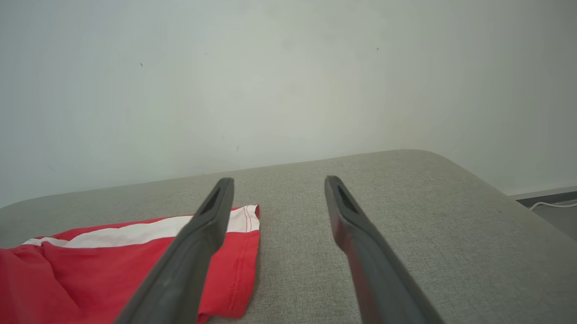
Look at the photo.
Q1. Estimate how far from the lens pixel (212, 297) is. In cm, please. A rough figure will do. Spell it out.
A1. Nineteen centimetres.

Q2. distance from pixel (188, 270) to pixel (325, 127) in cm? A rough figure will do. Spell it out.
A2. Fifty-five centimetres.

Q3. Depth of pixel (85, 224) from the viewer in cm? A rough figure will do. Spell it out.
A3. Thirty-three centimetres.

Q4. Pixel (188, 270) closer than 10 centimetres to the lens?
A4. Yes.

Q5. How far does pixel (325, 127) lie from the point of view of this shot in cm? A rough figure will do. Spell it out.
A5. Fifty-nine centimetres.

